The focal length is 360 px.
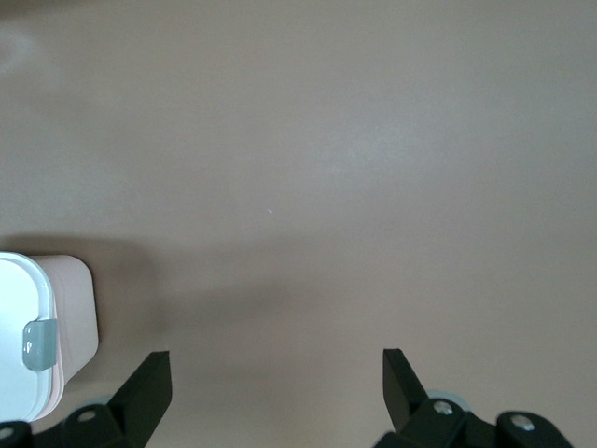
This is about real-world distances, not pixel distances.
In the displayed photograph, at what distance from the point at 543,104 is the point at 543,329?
1.211ft

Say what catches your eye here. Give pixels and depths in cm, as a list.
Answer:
- pale pink tub wall (75, 308): 55.0 cm

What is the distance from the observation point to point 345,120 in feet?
1.914

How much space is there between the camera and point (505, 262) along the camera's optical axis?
0.594 m

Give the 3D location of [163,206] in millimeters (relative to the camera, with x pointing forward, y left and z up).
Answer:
(611, 232, 32)

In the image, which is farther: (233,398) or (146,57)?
(233,398)

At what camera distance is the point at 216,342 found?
63.0 cm

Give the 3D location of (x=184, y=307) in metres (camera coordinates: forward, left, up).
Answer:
(0.626, 0.203, -0.143)

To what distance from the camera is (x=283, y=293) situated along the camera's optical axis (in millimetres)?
616

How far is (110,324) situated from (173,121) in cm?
37.1

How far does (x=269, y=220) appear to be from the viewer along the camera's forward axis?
1.984 ft

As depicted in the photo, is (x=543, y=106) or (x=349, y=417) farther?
(x=349, y=417)

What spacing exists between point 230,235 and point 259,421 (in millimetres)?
337

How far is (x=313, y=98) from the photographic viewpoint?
0.582 m

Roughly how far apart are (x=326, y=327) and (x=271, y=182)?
10.32 inches

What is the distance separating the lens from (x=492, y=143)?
57.6 centimetres

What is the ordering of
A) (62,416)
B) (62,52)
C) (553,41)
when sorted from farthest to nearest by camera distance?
1. (62,416)
2. (62,52)
3. (553,41)

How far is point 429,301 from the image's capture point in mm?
606
